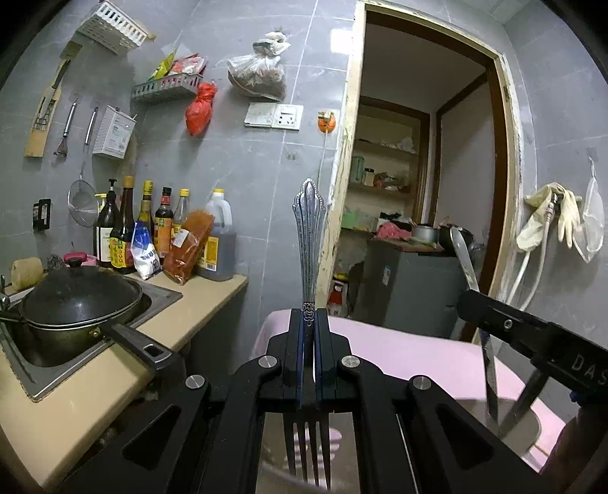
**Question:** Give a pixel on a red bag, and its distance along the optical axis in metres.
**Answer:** 200,110, 0.55 m

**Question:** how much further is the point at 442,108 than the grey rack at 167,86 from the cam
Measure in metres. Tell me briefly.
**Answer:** Close to 0.91 m.

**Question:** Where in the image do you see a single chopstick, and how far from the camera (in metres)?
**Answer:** I can't see the single chopstick here.

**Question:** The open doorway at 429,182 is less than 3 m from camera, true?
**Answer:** yep

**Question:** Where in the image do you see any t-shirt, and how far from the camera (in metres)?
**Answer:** This photo doesn't show any t-shirt.

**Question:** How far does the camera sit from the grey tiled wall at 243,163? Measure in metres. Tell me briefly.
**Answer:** Maybe 0.65 m.

